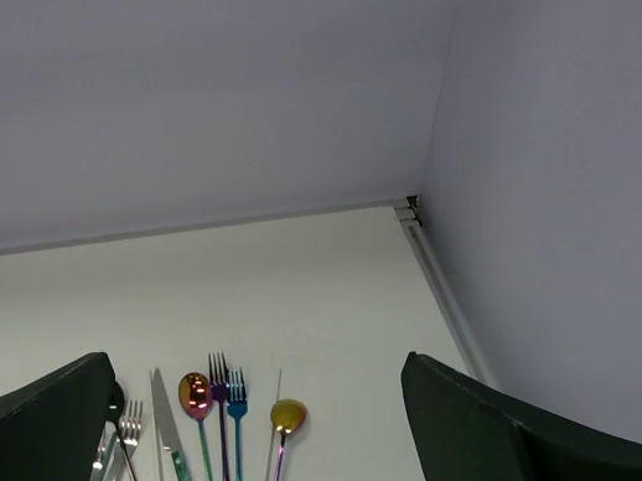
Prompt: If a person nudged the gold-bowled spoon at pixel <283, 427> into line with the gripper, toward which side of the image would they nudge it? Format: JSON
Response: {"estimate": "left"}

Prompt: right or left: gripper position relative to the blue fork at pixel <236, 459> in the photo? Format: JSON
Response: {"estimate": "right"}

